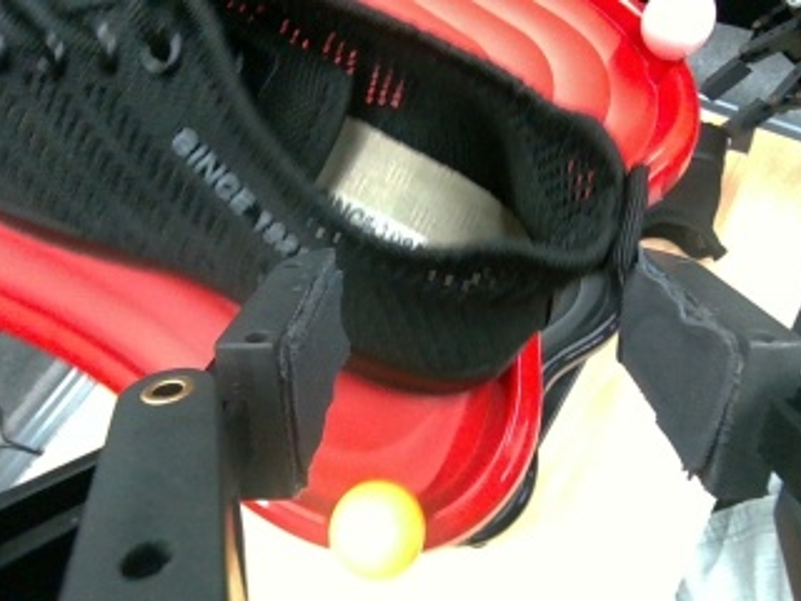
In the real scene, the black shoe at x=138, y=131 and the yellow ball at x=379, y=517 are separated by 16 centimetres, point to point.
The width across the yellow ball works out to 3 centimetres.
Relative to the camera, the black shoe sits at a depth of 19 centimetres.
